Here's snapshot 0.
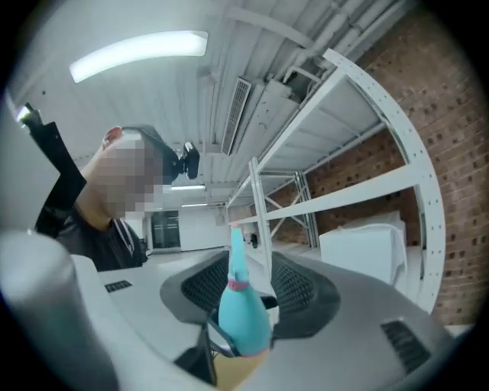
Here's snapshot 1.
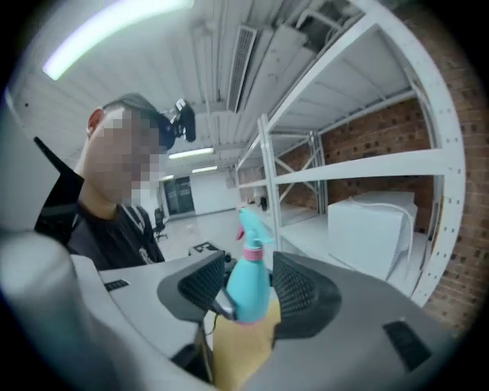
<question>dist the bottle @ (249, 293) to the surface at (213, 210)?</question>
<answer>7.52m</answer>
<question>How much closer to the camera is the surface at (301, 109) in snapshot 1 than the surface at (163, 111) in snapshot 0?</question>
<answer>0.54m</answer>
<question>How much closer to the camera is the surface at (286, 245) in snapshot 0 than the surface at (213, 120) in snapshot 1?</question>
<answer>0.77m</answer>
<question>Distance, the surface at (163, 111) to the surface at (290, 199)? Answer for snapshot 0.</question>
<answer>2.18m</answer>
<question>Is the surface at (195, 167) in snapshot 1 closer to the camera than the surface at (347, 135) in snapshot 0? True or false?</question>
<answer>False</answer>
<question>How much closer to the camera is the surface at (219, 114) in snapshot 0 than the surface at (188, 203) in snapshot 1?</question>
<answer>5.36m</answer>
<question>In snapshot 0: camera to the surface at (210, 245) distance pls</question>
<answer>6.69m</answer>
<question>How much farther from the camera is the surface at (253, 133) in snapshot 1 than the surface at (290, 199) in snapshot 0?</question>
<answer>1.68m</answer>
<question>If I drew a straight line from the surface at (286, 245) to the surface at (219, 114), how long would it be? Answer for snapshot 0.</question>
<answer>2.09m</answer>
